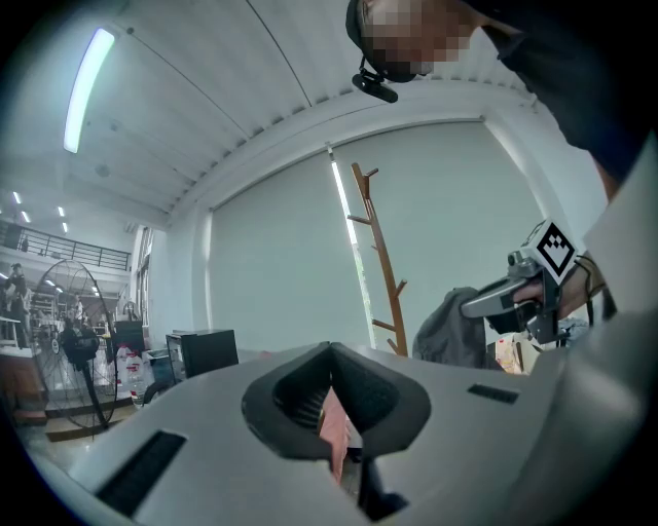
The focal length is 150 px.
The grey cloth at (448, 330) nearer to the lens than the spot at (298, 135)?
Yes
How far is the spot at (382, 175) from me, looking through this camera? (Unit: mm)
Roughly 1160 mm.
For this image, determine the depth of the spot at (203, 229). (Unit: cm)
Maybe 178.8 cm.
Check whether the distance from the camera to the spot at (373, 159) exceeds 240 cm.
No
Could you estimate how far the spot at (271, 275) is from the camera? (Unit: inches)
About 53.6 in from the camera.
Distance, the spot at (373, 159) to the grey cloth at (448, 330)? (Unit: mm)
It comes to 1457 mm.
